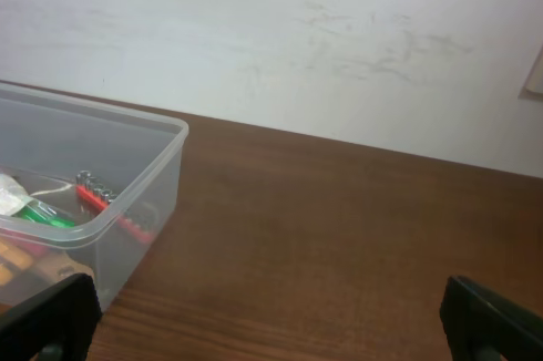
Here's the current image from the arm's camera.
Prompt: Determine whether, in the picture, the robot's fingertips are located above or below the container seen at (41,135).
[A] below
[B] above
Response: A

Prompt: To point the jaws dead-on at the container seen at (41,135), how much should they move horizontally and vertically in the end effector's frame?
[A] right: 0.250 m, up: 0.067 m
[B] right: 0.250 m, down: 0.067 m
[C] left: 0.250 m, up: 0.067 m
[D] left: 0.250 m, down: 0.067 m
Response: D

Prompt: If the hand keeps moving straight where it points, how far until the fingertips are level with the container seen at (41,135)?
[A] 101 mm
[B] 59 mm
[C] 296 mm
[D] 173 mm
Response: C

